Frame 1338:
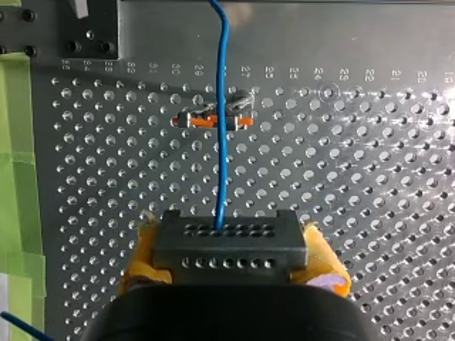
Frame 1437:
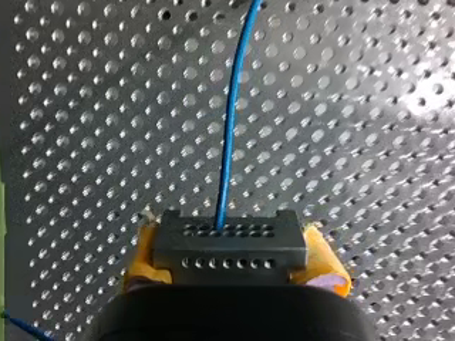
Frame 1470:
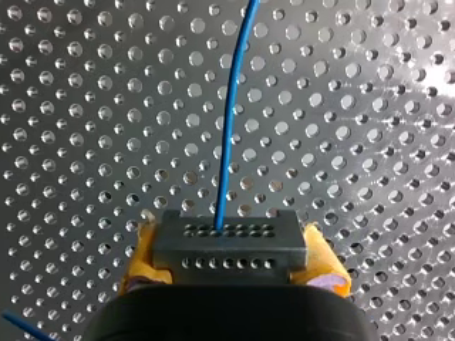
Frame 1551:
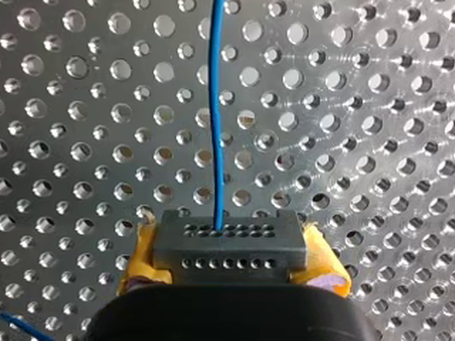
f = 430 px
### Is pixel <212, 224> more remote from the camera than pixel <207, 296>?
yep

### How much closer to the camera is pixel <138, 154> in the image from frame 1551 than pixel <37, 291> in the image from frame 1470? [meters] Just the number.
0.115

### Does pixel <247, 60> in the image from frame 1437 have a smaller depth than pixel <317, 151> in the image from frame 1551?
nope

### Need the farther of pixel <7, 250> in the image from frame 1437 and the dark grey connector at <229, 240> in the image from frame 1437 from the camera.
pixel <7, 250> in the image from frame 1437

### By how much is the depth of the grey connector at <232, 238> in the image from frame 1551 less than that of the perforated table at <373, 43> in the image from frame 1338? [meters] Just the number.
0.220

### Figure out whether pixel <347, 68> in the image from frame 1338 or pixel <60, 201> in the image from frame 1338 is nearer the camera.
pixel <347, 68> in the image from frame 1338

